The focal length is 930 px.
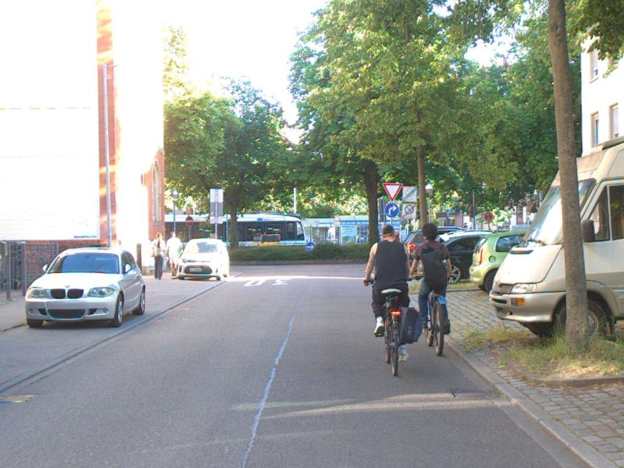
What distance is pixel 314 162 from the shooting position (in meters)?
53.9

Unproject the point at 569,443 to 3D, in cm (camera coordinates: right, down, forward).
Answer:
(202, 157, 723)

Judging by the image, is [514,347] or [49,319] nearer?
[514,347]

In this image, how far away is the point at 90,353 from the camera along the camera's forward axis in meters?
14.0

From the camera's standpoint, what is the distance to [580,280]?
1063 centimetres

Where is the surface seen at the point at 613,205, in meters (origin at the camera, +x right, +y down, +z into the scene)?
(4.60, -0.42, 14.06)

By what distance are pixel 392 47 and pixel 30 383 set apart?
14.9m

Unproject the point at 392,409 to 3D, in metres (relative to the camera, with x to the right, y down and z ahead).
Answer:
(0.76, 1.58, 8.75)

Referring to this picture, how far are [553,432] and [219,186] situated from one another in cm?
4790

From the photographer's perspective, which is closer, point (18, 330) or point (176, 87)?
point (18, 330)

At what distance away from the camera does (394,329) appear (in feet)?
36.7

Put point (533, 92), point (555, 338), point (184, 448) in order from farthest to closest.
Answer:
point (533, 92) → point (555, 338) → point (184, 448)

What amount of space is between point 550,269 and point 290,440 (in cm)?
586

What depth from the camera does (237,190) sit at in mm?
57855

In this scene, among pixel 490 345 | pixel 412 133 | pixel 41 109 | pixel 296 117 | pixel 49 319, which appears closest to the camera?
pixel 490 345

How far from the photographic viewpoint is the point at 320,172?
54289mm

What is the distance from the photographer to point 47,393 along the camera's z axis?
34.4 feet

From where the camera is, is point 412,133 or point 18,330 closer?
point 18,330

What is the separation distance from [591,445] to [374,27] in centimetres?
669

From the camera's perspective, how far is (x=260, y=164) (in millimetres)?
56604

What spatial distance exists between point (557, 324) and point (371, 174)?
44668mm

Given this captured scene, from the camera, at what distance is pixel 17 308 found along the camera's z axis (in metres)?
21.1

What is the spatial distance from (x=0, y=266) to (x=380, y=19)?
56.9 ft
